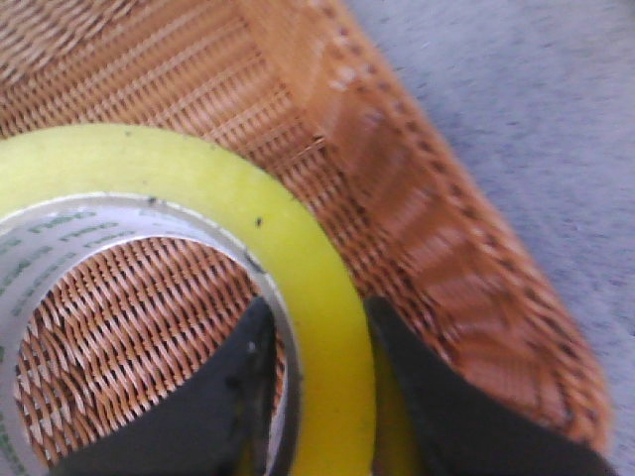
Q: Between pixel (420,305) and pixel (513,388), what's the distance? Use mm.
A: 55 millimetres.
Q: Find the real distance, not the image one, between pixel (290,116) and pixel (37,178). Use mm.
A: 182 millimetres.
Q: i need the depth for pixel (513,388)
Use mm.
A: 199 millimetres.
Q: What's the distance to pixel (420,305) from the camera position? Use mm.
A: 238 millimetres.
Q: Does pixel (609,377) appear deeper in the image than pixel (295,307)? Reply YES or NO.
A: YES.
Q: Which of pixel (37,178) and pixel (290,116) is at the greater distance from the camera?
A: Pixel (290,116).
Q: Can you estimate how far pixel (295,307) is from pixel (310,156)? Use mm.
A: 170 millimetres.
